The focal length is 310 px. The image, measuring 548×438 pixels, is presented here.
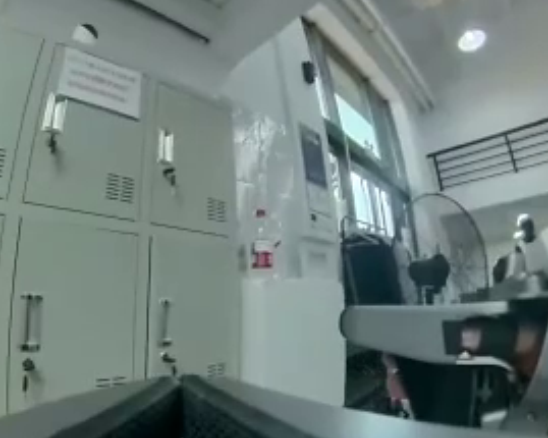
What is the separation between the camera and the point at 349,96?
181.82 inches

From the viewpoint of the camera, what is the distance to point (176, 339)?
66.3 centimetres

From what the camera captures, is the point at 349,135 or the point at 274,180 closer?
the point at 274,180

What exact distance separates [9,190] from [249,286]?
2.150 ft

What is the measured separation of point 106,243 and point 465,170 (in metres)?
7.07

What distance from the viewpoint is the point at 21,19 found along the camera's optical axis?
0.85 m

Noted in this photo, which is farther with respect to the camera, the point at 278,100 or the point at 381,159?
the point at 381,159

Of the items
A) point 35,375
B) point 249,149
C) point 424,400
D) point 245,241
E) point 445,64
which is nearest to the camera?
point 424,400

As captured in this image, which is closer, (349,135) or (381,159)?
(349,135)

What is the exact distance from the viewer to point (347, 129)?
4.00m

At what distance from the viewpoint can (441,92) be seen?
623.3 cm

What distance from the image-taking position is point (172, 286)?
686 mm

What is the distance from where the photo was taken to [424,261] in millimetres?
1717

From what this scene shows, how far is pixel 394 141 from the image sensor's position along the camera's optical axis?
19.528 feet

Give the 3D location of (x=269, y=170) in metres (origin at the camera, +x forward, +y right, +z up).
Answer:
(1.221, -0.013, 0.191)

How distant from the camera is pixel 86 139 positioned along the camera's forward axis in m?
0.58

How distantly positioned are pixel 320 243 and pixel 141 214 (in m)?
1.69

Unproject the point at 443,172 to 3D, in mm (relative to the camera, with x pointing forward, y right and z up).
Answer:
(6442, 3551, 974)

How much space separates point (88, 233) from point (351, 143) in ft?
11.85

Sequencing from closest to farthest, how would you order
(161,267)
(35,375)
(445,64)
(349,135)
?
(35,375) → (161,267) → (349,135) → (445,64)

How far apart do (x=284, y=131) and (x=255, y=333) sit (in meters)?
0.90

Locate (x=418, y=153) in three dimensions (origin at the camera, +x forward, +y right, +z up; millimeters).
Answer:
(6158, 2885, 1276)

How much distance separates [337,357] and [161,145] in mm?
961
